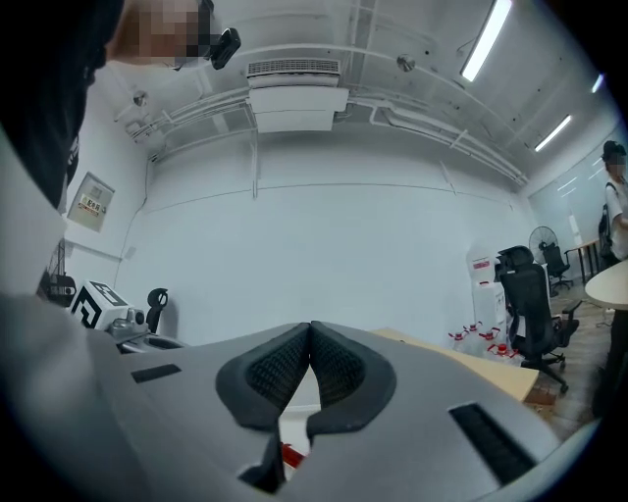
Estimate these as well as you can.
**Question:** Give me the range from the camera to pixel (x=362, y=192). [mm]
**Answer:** 1407

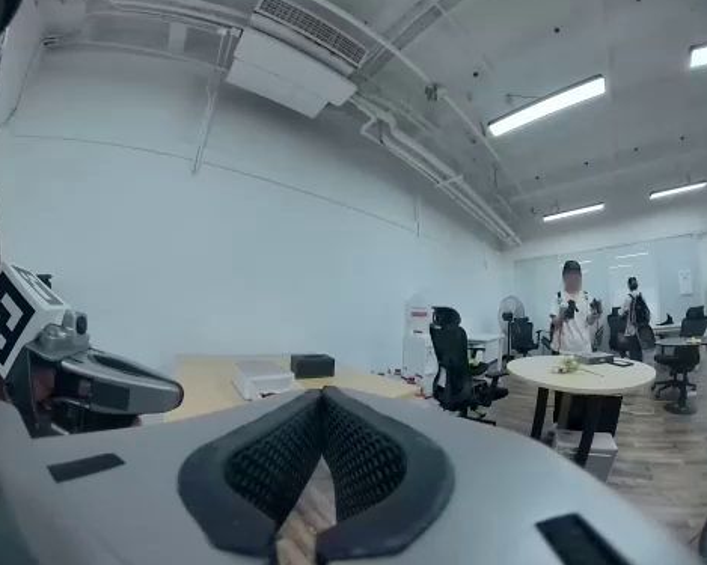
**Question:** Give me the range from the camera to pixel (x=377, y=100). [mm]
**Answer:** 1751

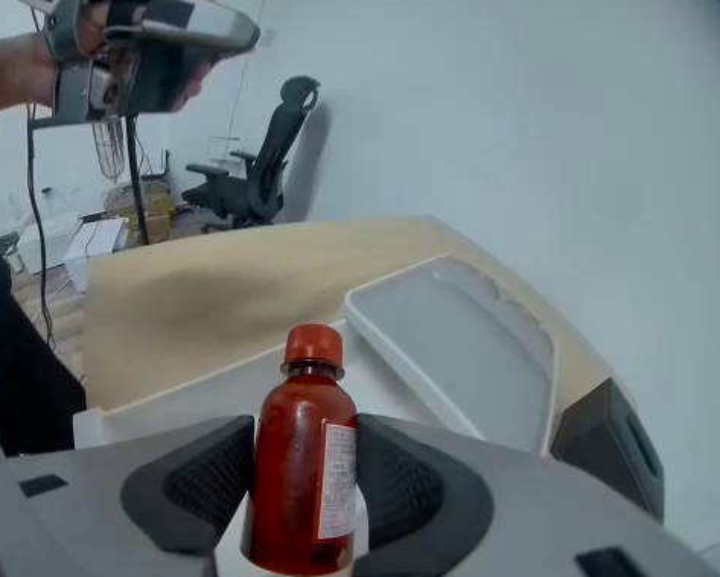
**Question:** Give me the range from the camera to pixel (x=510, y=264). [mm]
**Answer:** 818

